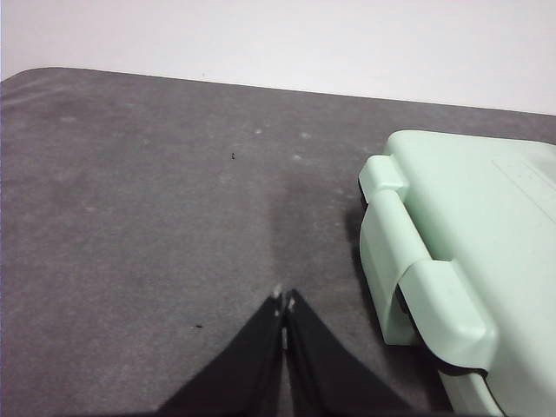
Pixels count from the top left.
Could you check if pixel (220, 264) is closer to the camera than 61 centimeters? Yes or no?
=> yes
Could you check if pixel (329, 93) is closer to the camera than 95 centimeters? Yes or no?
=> yes
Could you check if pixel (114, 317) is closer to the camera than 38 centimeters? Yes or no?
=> yes
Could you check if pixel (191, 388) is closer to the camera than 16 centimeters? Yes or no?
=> yes
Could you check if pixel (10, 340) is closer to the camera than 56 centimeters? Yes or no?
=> yes
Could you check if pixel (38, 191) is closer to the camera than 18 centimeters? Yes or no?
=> no
